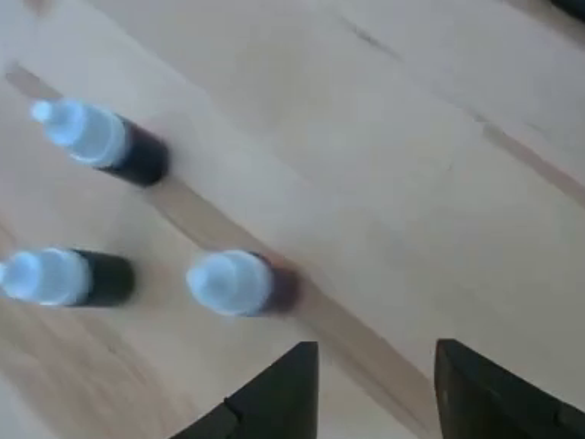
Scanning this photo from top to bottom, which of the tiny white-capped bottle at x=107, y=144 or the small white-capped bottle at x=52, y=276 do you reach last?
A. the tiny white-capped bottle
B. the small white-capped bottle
B
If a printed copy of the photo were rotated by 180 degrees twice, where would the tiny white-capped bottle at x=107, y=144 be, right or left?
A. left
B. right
A
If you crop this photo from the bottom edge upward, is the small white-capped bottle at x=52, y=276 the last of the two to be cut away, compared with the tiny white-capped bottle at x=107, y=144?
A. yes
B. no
B
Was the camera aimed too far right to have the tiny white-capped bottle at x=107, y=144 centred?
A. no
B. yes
B
